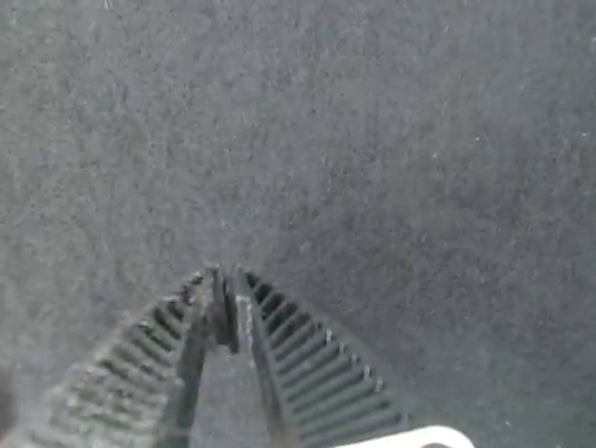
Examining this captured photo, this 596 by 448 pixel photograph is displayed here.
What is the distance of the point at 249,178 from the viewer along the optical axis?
147 millimetres

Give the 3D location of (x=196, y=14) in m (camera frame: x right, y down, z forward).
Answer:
(-0.027, -0.055, 0.144)

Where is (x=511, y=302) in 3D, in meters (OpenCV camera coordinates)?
(0.056, 0.021, 0.151)

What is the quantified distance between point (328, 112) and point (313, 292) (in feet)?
0.157

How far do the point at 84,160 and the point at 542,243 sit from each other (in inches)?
4.86

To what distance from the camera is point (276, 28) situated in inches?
5.69

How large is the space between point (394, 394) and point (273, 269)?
0.063m

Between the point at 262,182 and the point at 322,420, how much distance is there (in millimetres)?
74

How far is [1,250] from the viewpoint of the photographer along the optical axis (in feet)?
0.477

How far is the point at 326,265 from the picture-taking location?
0.148 meters

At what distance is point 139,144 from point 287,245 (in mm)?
48

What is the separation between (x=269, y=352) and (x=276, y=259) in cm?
4.8

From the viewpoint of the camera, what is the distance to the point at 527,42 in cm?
14.7

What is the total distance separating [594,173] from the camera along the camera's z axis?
150 millimetres

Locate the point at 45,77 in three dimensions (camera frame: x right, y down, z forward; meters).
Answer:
(-0.067, -0.039, 0.143)

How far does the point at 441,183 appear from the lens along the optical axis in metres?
0.148

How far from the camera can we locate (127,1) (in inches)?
5.63

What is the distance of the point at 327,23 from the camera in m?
0.145
